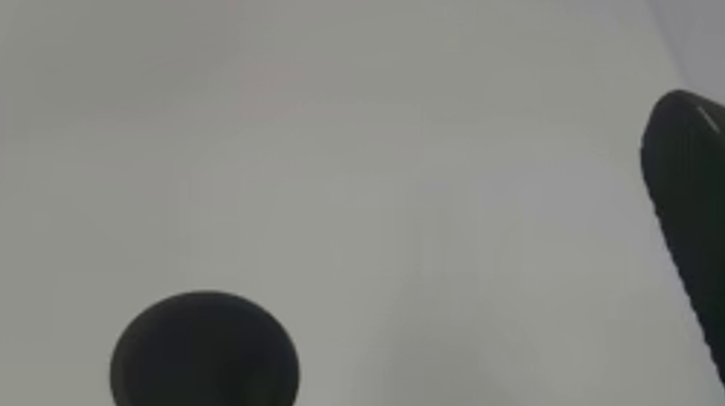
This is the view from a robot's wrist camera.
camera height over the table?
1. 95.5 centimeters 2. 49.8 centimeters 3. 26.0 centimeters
3
